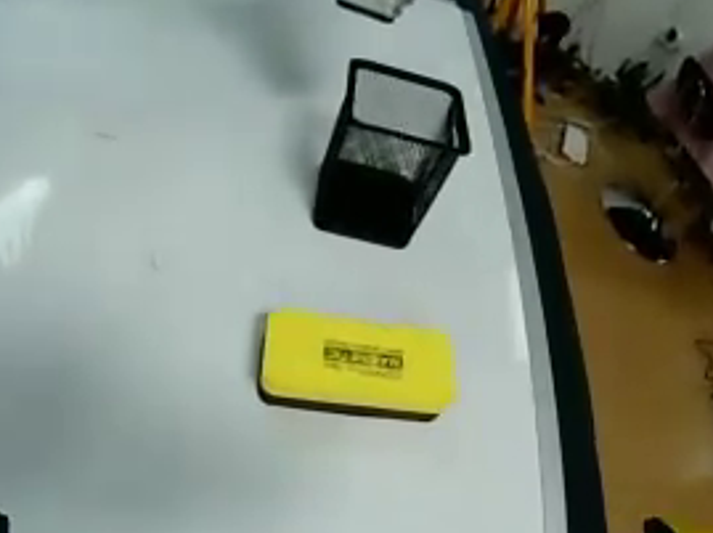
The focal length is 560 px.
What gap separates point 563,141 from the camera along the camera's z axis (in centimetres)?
209.4

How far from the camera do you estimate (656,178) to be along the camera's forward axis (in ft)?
7.325

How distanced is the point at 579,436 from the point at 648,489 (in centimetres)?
122.7

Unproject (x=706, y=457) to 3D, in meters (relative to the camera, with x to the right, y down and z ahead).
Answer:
(1.077, 0.568, 1.393)

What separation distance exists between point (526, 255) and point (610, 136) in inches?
87.63

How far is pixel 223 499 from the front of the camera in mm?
260

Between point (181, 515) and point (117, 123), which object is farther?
point (117, 123)

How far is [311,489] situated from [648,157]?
2572 mm

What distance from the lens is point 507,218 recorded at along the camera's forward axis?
0.456 meters

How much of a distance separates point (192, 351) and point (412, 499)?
0.490ft

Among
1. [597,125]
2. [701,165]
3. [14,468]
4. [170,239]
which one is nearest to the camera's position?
[14,468]

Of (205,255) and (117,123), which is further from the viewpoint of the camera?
(117,123)

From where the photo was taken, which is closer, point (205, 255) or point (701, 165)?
point (205, 255)

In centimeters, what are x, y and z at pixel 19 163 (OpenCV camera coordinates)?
(-24.3, -7.7, 34.8)

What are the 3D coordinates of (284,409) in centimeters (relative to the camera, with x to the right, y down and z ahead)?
(-3.9, 7.9, 30.1)

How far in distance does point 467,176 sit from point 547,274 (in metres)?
0.110

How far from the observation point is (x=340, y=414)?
12.12 inches

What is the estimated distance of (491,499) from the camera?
0.988ft

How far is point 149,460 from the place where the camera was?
26.1cm

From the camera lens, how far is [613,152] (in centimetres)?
224.5

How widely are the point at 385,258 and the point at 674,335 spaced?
1668 millimetres

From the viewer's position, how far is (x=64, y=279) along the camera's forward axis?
0.306 meters

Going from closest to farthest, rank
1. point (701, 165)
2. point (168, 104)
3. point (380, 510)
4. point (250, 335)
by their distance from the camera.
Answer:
point (380, 510) < point (250, 335) < point (168, 104) < point (701, 165)
